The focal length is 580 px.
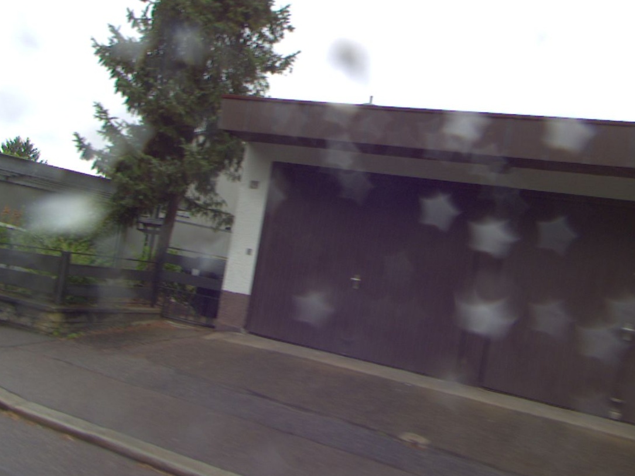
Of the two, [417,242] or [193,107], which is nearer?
[417,242]

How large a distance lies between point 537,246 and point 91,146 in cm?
613

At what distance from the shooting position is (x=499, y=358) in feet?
21.2

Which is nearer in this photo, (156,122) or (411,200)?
(411,200)

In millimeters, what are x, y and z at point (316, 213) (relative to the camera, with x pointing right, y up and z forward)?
(-3, 306, 7577)

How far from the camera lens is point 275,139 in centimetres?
777

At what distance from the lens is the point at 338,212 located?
750 cm

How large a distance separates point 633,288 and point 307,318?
3826mm

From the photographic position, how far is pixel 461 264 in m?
6.78

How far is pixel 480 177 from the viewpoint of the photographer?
6.80 meters

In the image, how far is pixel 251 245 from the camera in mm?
7944

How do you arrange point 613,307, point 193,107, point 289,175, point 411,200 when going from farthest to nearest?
point 193,107 → point 289,175 → point 411,200 → point 613,307

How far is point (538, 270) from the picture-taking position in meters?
6.44

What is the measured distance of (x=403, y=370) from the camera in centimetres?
687

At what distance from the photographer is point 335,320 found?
7.32m

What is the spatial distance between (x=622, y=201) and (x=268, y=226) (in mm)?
4319

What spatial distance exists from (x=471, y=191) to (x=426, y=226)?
660mm

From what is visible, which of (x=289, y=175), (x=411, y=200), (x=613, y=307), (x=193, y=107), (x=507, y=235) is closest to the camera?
(x=613, y=307)

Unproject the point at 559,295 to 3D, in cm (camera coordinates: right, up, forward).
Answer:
(271, -62, 633)

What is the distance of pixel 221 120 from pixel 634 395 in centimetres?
572

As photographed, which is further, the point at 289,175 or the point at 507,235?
the point at 289,175

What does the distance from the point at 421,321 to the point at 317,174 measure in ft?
7.52

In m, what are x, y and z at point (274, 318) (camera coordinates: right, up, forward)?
(-0.56, -1.03, 7.63)
